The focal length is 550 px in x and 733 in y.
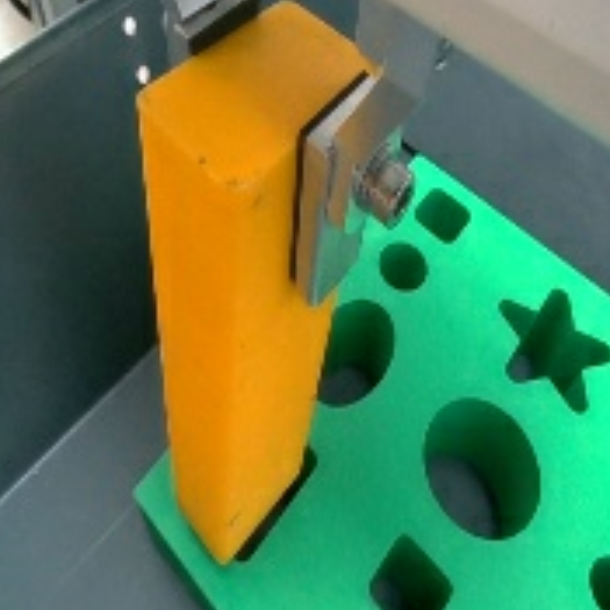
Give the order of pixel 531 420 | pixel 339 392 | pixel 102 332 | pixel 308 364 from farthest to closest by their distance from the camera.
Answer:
pixel 339 392
pixel 102 332
pixel 531 420
pixel 308 364

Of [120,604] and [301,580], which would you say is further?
[120,604]

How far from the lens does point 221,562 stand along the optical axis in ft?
0.73

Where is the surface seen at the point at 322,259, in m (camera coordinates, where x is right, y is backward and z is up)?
(0.004, -0.129, 0.008)

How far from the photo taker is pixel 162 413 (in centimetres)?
31.2

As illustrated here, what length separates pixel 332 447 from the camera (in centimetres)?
25.8

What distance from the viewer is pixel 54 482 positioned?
0.946 ft

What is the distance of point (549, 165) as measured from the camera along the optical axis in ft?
1.23

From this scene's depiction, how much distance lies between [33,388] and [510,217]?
31.5 centimetres

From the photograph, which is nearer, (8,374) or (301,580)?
(301,580)

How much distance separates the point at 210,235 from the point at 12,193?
0.17 m

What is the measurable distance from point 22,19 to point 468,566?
1.084 feet

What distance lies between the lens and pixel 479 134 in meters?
0.39

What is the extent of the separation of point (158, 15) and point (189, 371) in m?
0.17

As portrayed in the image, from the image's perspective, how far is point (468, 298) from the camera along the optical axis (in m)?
0.30

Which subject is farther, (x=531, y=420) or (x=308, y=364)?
(x=531, y=420)

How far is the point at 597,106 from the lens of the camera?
0.230 ft

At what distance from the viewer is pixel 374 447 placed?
10.22 inches

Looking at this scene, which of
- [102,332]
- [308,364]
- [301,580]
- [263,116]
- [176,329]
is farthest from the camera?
[102,332]

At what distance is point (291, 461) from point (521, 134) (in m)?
0.26

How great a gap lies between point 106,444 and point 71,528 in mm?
39

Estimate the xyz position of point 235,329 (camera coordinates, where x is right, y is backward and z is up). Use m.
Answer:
(-0.017, -0.132, -0.005)

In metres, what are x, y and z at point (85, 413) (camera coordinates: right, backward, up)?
(-0.129, -0.307, -0.048)
